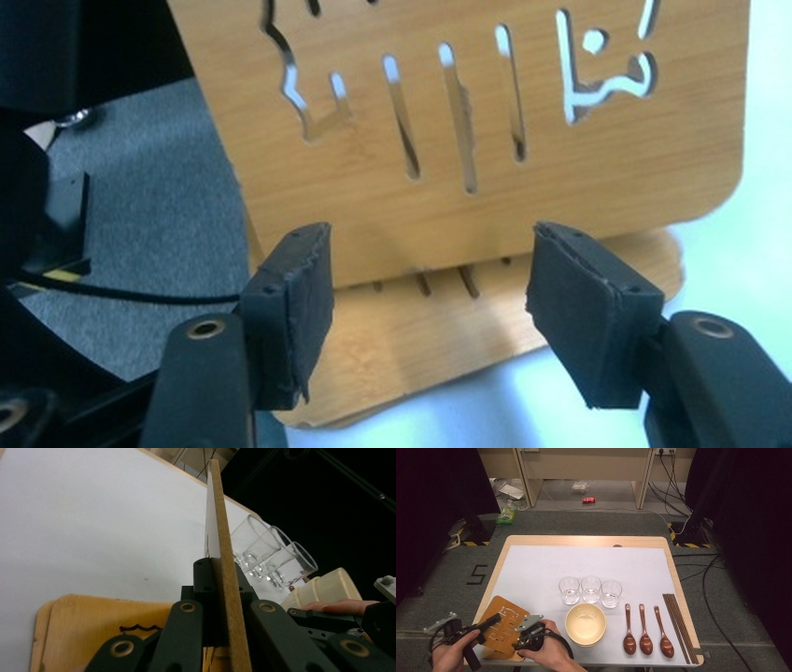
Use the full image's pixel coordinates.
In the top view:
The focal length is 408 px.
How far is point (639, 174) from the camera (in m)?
0.091
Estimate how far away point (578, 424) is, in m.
0.120
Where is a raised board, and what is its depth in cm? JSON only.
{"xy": [486, 103], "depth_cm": 8.9}
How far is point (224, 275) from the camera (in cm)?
101.4
